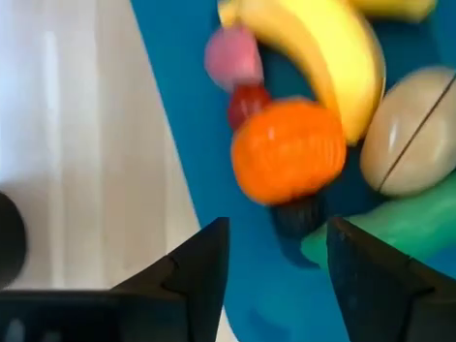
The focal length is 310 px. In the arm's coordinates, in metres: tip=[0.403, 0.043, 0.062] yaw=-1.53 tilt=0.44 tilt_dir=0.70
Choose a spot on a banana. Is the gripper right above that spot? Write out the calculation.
Banana: pixel (331, 44)
Spot straight below the gripper: (296, 219)
Offset right in the picture ~ 0.017 m
Offset up in the picture ~ 0.074 m
Picture right, in the arm's axes = (cos(yaw), sin(yaw)) = (cos(-1.53), sin(-1.53)) = (0.041, -0.999)
Picture up, in the arm's axes = (-sin(yaw), cos(yaw)) = (0.999, 0.041)
Move = offset right * picture right + offset up * picture up = 0.017 * (0.041, -0.999) + 0.074 * (0.999, 0.041) = (0.075, -0.014) m
New position = tip + move = (0.403, 0.043) + (0.075, -0.014) = (0.478, 0.029) m
Distance to move = sqrt(0.075**2 + (-0.014)**2) = 0.076 m
Lined up (within 0.02 m)? 0.076 >= 0.02, so no
